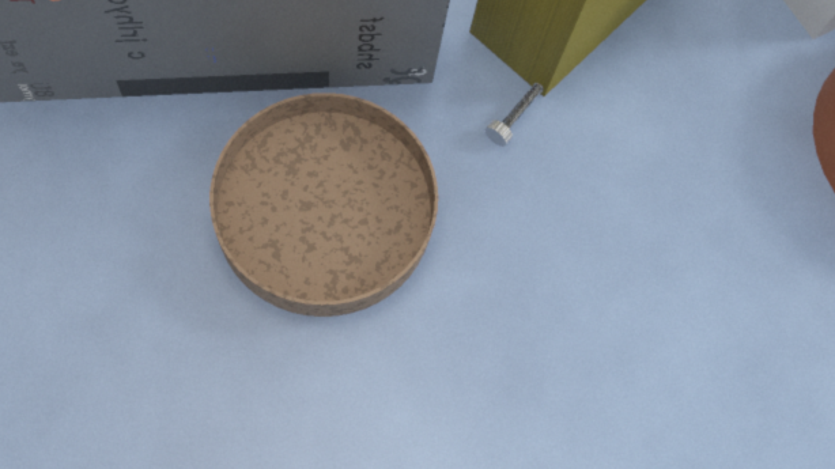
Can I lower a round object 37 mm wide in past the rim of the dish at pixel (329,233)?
Yes
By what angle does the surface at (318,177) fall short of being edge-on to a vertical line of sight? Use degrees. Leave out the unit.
90
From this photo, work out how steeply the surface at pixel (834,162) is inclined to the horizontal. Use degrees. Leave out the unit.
90
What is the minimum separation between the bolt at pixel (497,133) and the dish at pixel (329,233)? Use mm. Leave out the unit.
27
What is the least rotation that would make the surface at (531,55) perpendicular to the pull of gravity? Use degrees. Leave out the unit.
90
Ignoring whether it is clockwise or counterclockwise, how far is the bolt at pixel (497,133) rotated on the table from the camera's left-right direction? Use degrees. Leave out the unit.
52
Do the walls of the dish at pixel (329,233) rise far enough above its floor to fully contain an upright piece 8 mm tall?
Yes
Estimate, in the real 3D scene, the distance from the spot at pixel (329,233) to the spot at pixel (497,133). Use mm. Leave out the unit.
69
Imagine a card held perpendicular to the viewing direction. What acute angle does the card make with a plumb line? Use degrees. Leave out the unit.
70
